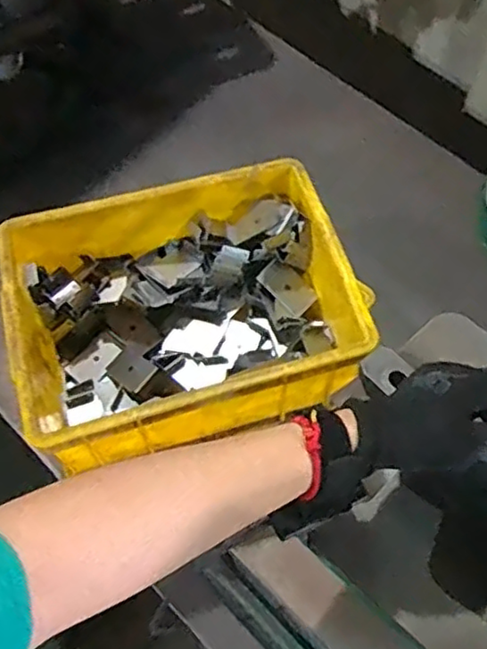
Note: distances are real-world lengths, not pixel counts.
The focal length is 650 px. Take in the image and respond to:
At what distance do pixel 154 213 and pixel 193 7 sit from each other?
0.74 meters

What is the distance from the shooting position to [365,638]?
633 mm

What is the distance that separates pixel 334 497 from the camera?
0.42 metres

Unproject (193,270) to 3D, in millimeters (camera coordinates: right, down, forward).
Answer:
(-56, -60, 747)

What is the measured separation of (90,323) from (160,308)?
8.1 centimetres

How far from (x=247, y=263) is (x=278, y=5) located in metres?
1.08

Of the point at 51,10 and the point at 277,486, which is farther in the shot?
the point at 51,10

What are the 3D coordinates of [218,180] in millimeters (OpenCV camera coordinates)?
(-26, -155, 719)

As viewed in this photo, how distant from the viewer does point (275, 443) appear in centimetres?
38.5

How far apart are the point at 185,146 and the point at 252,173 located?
1.245ft

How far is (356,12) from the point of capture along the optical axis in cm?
149.3

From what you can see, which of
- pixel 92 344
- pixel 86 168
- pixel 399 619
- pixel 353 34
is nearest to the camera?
pixel 399 619

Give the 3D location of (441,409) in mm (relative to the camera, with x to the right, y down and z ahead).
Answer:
(124, 53, 400)

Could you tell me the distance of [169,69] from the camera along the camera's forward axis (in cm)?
113.2

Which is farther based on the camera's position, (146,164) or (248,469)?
(146,164)

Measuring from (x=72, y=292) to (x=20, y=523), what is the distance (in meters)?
0.38

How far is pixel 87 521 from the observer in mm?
338

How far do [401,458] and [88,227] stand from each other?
0.45 meters

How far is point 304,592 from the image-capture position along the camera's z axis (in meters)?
0.66

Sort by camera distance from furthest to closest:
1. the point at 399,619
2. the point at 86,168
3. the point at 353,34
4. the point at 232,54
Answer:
the point at 353,34
the point at 232,54
the point at 86,168
the point at 399,619

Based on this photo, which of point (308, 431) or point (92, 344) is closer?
point (308, 431)

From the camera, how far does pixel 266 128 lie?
3.552 feet

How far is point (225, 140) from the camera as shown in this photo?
1082mm
